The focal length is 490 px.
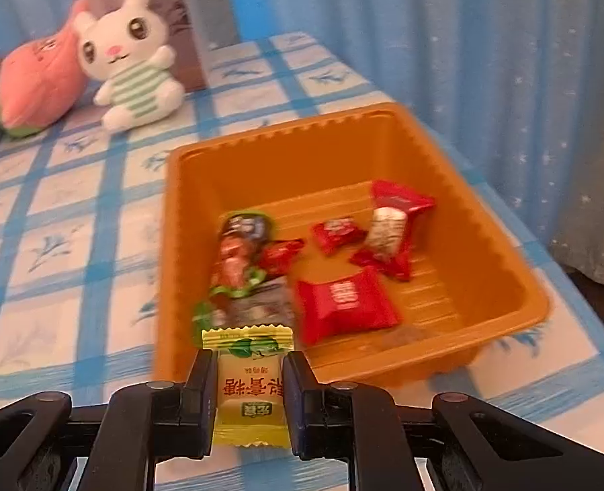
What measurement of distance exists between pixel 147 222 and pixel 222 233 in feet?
0.325

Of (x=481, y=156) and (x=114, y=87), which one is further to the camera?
(x=481, y=156)

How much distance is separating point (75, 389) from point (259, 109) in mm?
418

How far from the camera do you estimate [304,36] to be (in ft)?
2.765

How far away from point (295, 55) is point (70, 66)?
351 millimetres

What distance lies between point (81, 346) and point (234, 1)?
2.367ft

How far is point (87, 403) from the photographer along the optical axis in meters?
0.319

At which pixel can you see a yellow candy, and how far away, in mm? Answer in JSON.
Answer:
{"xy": [248, 387], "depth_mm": 138}

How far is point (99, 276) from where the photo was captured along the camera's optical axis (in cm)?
42.2

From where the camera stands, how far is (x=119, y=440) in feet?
0.238

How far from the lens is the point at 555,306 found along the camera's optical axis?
32.8 centimetres

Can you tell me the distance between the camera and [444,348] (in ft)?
0.800

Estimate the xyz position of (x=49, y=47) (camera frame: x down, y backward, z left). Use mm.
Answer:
(-304, -655, 378)

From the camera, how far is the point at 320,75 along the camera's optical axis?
2.222ft

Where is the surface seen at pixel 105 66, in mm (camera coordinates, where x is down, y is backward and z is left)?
(-232, -586, 249)

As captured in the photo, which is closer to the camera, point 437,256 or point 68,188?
point 437,256

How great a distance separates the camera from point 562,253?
4.193ft

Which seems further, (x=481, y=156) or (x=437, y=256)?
(x=481, y=156)
